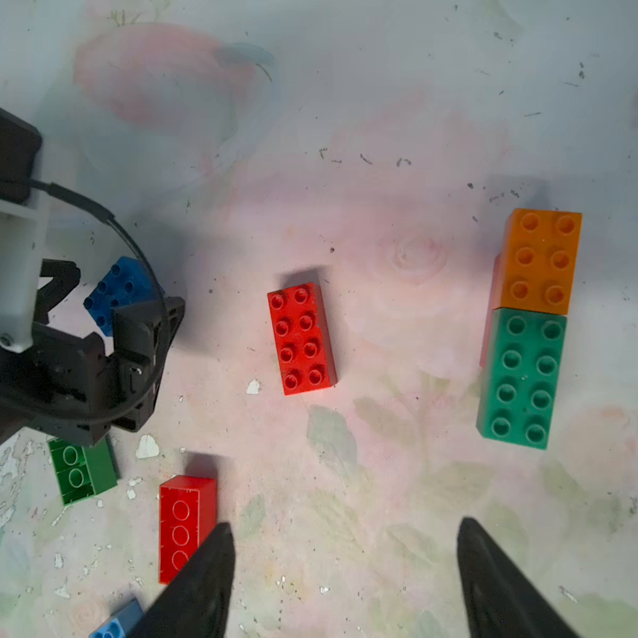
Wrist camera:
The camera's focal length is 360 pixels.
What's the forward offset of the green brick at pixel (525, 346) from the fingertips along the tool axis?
3.9 inches
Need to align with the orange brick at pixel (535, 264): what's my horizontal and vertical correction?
right 3.9 inches, up 1.3 inches
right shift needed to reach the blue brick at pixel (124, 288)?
no
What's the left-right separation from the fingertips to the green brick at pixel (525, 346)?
right 3.7 inches
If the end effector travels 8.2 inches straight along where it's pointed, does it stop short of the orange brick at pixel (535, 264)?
no
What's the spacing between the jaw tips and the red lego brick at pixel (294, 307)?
6.1 inches
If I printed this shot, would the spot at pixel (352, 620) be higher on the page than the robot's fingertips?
no
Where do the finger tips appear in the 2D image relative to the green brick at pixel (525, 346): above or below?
below
